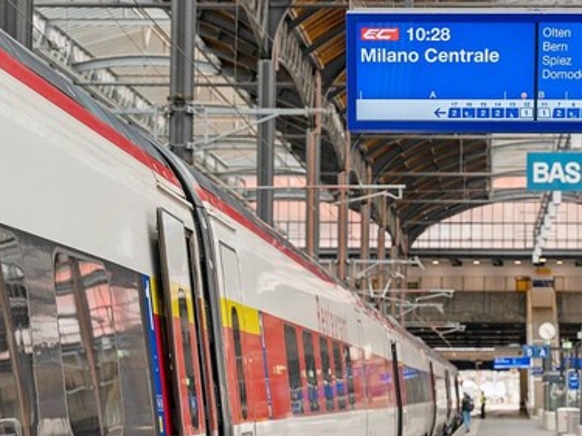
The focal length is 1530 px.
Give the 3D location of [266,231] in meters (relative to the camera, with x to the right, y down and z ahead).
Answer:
(-0.23, 0.13, 14.05)

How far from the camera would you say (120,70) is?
44094 mm

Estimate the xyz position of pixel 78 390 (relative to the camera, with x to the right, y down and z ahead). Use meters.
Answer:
(-0.98, 0.80, 7.10)

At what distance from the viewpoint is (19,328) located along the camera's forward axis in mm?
6362

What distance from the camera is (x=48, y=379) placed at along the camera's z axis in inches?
262

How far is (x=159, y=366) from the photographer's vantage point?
8691 millimetres

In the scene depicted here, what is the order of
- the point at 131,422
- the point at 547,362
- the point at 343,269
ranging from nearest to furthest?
the point at 131,422 → the point at 343,269 → the point at 547,362

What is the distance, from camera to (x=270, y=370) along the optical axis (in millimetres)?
12702

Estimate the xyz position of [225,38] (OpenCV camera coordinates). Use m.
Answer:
(-1.56, -4.31, 36.88)

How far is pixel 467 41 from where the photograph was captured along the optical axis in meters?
14.9

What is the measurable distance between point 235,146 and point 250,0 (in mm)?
23783

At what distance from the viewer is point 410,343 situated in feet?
118

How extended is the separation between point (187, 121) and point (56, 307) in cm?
1521

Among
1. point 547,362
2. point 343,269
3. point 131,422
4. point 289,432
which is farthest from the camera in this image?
point 547,362

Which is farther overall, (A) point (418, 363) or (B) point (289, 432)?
(A) point (418, 363)

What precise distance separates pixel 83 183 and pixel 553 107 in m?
8.44

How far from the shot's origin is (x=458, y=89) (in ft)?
49.7

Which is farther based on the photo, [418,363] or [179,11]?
[418,363]

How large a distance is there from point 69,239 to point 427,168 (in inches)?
2545

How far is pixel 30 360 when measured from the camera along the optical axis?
6.44 metres

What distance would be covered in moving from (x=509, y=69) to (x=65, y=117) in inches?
325

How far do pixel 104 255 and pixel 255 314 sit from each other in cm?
457
